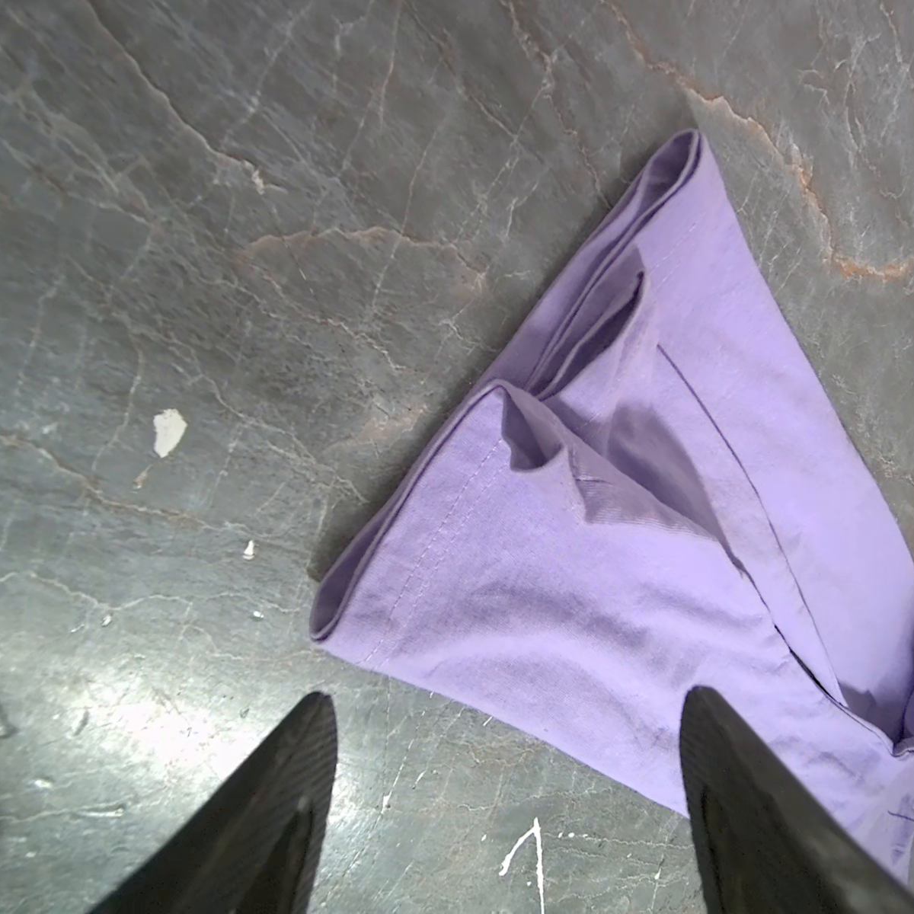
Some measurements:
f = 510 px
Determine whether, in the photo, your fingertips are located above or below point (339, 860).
above
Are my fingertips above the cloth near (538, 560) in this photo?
no
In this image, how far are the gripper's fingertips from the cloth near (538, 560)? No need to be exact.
about 8 cm
